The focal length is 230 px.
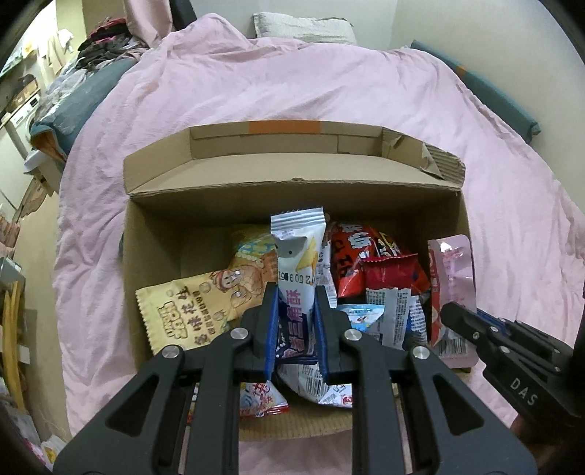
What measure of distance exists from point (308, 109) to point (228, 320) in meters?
0.462

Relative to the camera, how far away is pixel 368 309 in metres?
0.149

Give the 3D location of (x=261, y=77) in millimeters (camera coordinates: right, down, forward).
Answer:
(-101, -485, 567)

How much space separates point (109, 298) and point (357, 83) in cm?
76.7

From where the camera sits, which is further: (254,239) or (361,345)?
(254,239)

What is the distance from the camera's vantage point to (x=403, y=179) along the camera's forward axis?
0.161m

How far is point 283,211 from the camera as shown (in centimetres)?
19.2

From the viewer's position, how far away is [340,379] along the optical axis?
0.063m

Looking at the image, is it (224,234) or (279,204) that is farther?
(224,234)

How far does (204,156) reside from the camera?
28.1 centimetres

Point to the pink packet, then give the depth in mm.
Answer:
[451,288], 136 mm

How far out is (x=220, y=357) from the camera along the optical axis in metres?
0.063

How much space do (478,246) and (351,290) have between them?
0.961 ft

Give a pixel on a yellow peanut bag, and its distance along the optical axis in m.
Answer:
[197,307], 0.131 m

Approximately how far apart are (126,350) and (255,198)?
0.808 feet

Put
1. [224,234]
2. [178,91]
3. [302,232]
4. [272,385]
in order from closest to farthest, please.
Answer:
[302,232] → [272,385] → [224,234] → [178,91]

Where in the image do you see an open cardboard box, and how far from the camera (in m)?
(160, 227), 0.175 m

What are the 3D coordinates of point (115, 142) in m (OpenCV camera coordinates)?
(-0.332, -0.171, 0.294)

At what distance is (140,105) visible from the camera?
348 millimetres

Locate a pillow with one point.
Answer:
(303,29)

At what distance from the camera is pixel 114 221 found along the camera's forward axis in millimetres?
277
